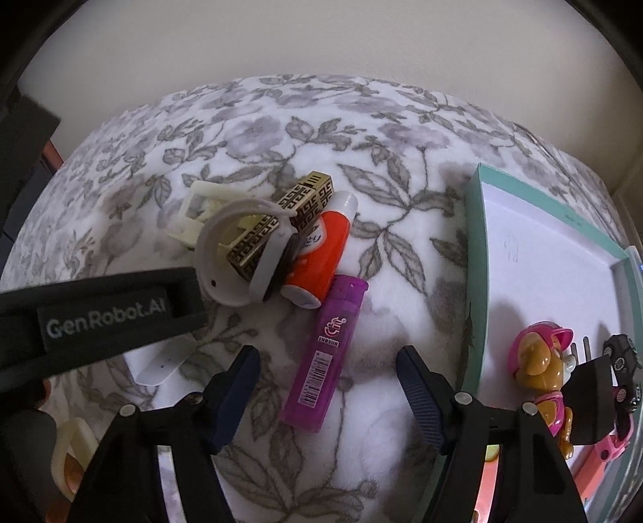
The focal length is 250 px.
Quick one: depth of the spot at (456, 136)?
195 millimeters.

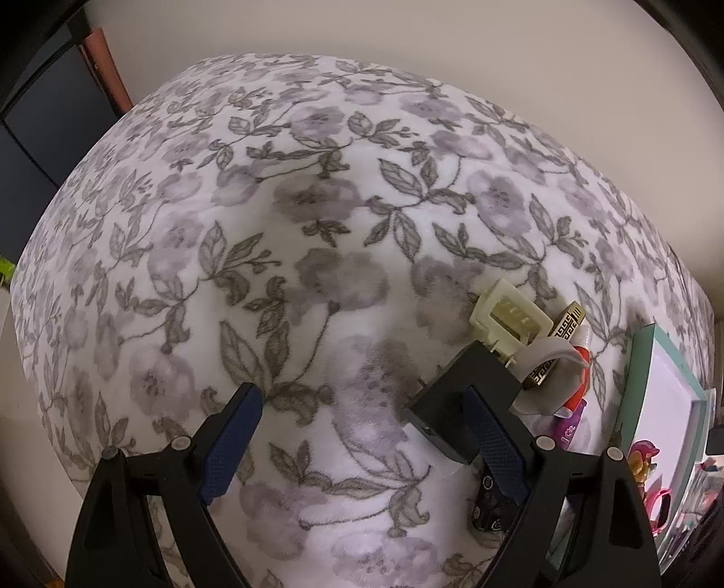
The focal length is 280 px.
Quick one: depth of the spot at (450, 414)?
115 millimeters.

